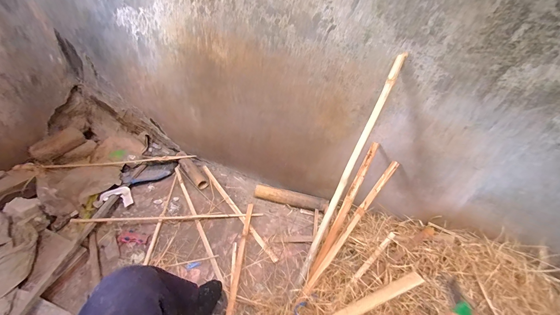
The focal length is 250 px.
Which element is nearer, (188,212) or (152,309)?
(152,309)

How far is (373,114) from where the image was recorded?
71.5 cm

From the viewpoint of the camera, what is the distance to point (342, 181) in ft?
2.56

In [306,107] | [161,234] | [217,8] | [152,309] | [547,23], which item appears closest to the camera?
[152,309]

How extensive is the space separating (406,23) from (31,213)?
147.8 centimetres

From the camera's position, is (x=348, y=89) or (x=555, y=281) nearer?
(x=348, y=89)

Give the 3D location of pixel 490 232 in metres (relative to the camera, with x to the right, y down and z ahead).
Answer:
(0.750, 0.266, 0.905)

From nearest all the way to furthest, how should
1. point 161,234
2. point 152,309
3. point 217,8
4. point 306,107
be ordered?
1. point 152,309
2. point 217,8
3. point 306,107
4. point 161,234

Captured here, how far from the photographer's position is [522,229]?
2.835ft

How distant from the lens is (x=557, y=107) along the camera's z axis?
2.043ft

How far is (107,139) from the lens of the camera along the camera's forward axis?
1.40 metres

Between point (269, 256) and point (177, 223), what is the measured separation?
41.9 centimetres

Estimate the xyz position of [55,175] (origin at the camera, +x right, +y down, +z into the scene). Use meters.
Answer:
(-0.988, 0.079, 1.120)

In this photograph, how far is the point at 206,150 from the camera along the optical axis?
130.7cm

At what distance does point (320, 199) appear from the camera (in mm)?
1148

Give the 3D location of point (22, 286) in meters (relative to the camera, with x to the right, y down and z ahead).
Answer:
(-0.864, 0.435, 0.854)

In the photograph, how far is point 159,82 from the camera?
1080 mm

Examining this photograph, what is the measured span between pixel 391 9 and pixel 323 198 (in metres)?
0.77

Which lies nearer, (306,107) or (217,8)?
(217,8)

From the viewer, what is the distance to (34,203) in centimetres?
104.5

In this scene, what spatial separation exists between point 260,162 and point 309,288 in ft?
2.02

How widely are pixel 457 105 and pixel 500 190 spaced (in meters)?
0.35

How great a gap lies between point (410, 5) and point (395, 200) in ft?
2.32
